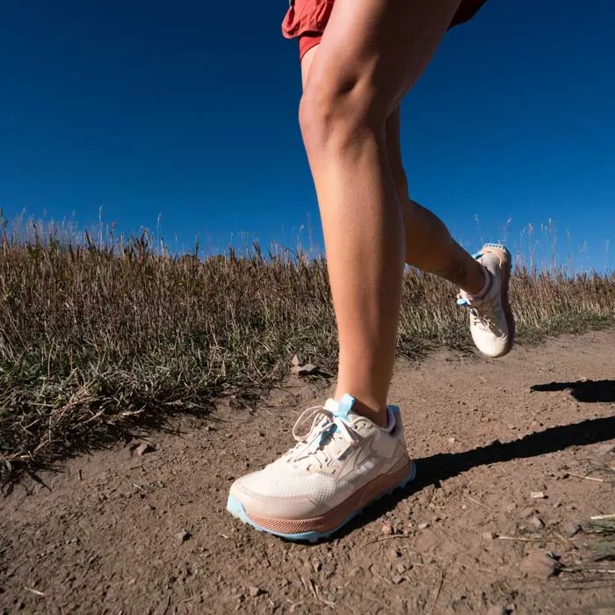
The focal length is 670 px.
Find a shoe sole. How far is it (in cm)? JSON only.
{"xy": [323, 533], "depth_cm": 84.7}
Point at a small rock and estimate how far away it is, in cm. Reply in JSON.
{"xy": [539, 565], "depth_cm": 73.3}
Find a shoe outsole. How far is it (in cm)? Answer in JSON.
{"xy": [307, 536], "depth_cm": 84.2}
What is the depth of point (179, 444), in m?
1.190
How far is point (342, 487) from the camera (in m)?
0.856
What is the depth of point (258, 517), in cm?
85.5
